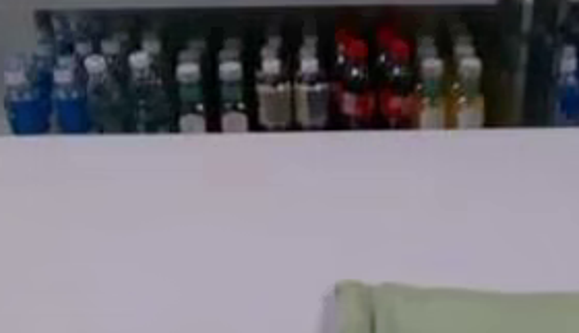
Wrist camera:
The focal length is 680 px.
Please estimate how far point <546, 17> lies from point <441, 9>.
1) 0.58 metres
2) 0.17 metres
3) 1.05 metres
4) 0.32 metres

4

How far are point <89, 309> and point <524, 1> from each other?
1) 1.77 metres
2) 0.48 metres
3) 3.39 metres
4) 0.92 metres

4

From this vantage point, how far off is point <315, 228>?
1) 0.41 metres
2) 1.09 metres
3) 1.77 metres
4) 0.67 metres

1

